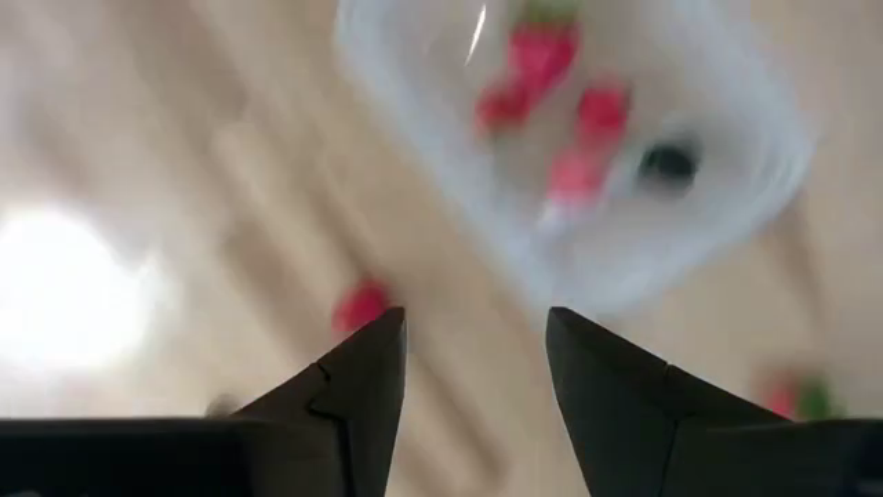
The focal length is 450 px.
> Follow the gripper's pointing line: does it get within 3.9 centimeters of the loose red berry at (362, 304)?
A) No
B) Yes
A)
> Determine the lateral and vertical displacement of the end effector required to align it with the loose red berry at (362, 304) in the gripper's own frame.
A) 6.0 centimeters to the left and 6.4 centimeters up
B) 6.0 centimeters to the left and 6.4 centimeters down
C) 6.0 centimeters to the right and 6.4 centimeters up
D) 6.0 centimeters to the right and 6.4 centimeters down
B)
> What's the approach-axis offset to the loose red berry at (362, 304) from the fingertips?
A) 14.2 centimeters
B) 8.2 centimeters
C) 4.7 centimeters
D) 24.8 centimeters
A)
